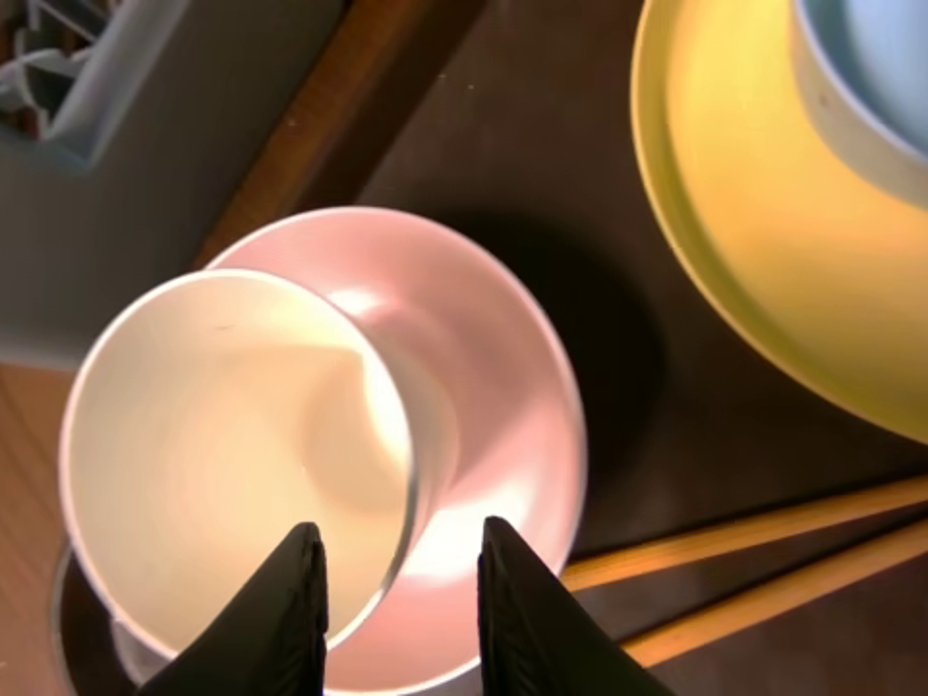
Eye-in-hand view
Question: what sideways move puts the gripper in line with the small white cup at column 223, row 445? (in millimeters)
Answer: 43 mm left

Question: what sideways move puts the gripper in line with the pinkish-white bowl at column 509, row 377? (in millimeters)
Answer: 32 mm right

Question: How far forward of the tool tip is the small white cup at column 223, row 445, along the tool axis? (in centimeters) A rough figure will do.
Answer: 6 cm

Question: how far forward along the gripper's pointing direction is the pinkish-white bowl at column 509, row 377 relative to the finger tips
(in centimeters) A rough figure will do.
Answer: 8 cm

